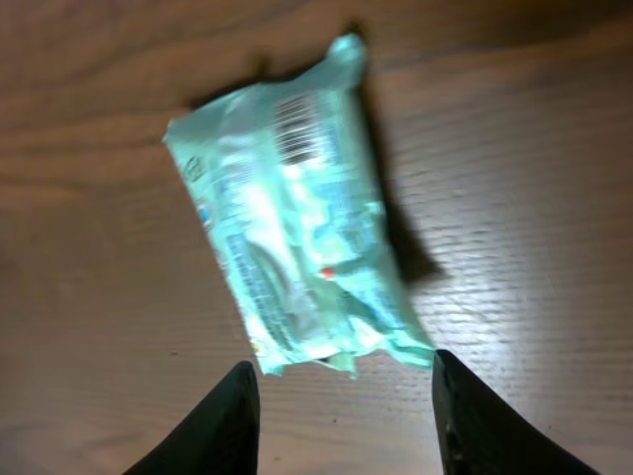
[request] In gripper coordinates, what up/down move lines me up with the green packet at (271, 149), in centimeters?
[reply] 3.7 cm up
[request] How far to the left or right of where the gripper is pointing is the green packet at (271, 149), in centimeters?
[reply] 2.1 cm left
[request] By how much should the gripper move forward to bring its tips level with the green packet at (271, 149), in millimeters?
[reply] around 74 mm
